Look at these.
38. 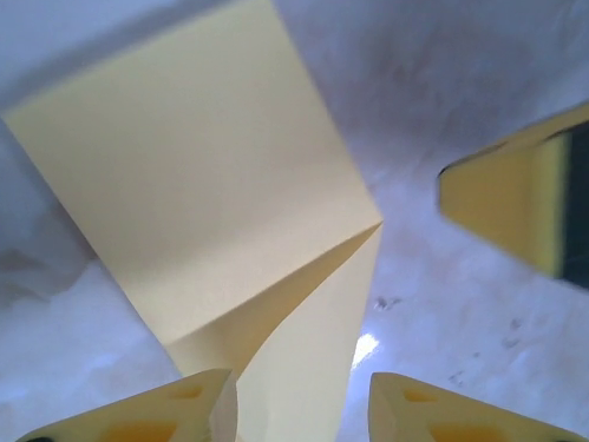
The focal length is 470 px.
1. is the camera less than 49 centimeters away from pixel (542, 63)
yes
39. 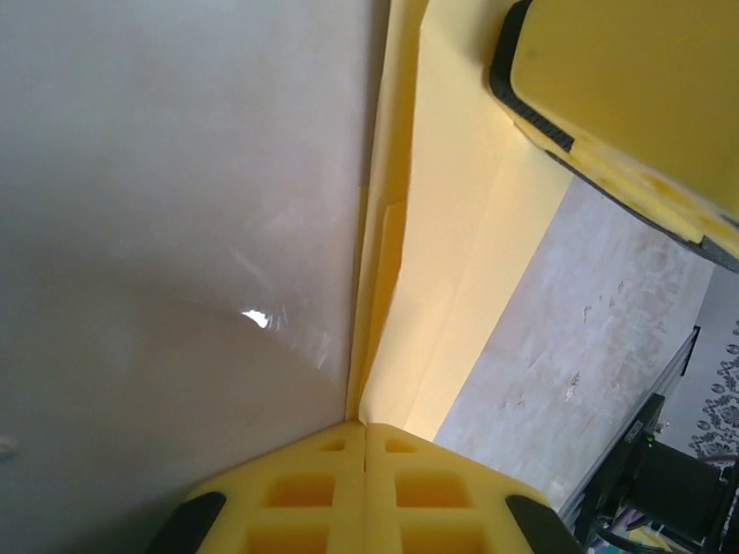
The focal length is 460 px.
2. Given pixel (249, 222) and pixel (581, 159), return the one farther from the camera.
pixel (581, 159)
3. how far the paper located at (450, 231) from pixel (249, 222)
about 4.8 centimeters
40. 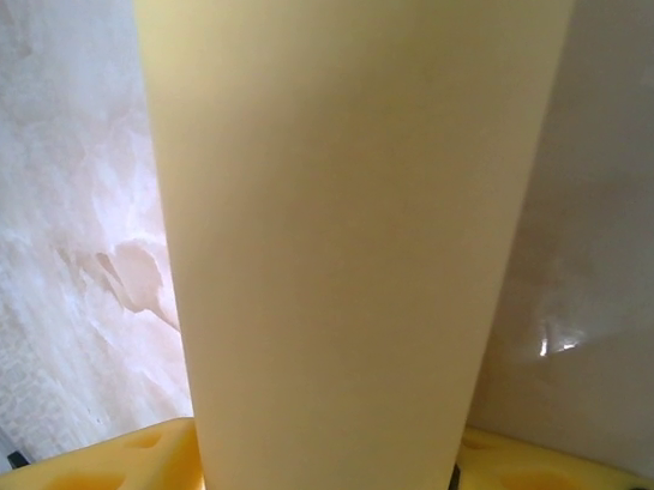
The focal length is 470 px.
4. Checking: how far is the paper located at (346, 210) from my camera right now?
about 5.4 centimeters
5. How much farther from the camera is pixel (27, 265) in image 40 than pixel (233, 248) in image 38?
4.7 centimeters
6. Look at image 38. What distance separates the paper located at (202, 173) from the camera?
about 16.5 centimeters
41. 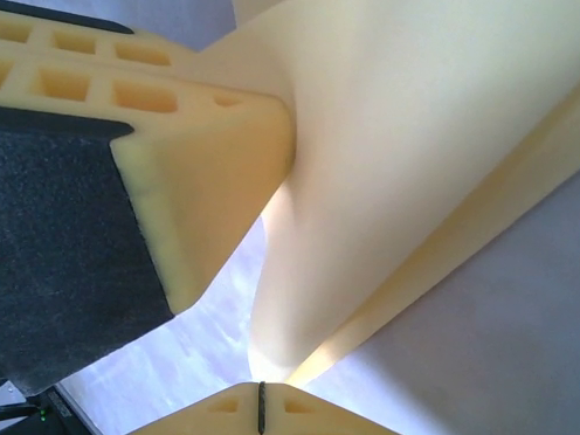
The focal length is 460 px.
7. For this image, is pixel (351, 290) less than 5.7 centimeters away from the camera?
no
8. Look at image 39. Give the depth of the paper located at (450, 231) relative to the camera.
about 9.5 centimeters
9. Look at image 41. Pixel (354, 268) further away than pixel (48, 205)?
yes
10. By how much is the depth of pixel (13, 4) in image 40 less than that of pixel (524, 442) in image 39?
4.6 centimeters
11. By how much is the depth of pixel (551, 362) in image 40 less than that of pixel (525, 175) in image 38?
4.5 centimeters
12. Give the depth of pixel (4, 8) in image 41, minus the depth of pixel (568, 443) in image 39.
-15.8 centimeters
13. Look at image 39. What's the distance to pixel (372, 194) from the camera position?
about 7.6 centimeters
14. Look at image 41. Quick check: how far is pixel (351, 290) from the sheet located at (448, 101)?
about 4.3 centimeters
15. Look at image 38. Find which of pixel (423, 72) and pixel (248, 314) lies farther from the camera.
pixel (423, 72)
